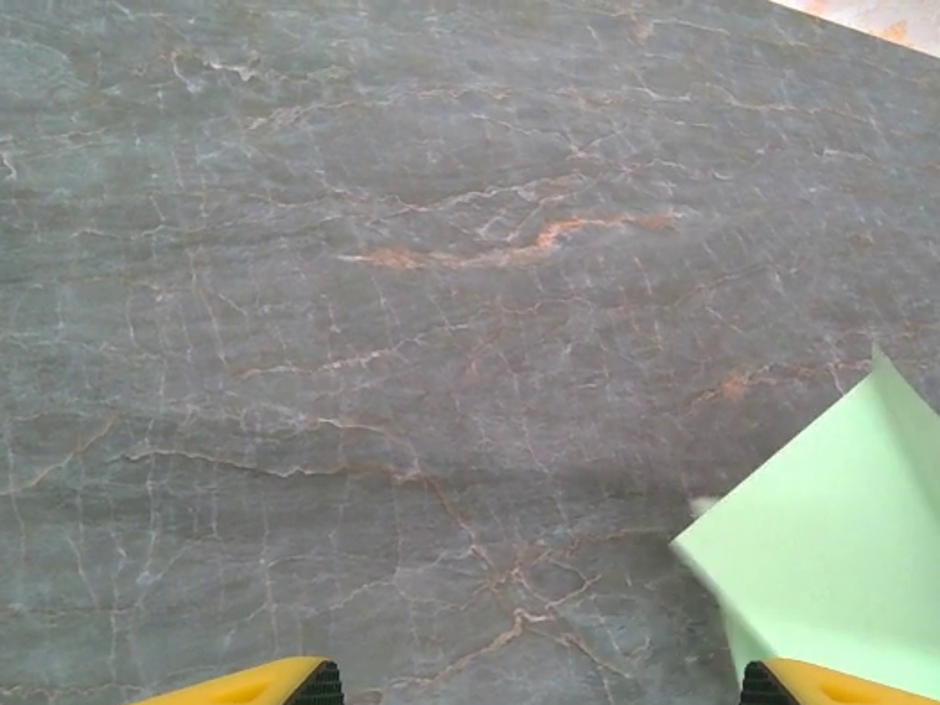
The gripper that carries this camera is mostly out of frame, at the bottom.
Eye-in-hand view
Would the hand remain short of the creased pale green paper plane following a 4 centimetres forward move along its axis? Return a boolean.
true

